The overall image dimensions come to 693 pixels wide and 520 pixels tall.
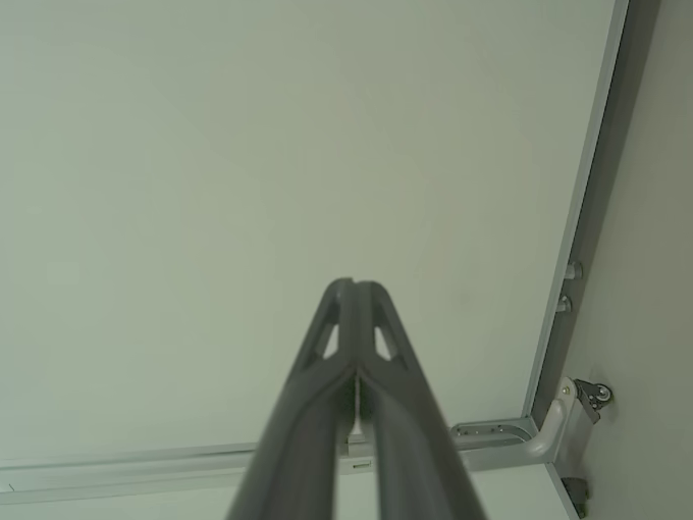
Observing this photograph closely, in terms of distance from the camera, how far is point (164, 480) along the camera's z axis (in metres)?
0.99

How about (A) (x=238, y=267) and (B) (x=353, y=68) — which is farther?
(A) (x=238, y=267)

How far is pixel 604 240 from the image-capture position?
881 mm

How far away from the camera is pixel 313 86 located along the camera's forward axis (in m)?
0.70

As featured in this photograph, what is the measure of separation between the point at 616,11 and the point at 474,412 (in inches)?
31.32

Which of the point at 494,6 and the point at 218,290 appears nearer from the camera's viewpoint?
the point at 494,6

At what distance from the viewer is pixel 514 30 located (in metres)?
0.69

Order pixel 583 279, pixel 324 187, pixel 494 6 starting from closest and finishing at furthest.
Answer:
pixel 494 6
pixel 324 187
pixel 583 279

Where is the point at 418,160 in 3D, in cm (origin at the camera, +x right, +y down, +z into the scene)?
(11.2, -15.4, 77.7)

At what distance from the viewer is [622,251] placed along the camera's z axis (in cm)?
83.6

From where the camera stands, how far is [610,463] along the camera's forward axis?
0.91 m

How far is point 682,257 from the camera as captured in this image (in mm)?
696

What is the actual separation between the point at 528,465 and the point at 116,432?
33.09 inches

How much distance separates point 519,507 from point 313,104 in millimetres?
792

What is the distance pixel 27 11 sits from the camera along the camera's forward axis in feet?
2.05

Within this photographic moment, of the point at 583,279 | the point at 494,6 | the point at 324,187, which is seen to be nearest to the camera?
the point at 494,6

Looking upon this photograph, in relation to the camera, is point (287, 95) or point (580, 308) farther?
point (580, 308)

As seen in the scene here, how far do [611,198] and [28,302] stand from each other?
1.02 meters

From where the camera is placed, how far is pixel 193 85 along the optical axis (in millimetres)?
690

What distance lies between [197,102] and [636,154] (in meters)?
0.67

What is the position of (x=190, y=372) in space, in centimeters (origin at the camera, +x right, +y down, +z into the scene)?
(-30.2, 21.9, 96.6)

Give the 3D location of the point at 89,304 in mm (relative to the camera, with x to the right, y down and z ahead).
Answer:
(-449, 78, 863)

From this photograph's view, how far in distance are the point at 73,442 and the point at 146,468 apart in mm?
172
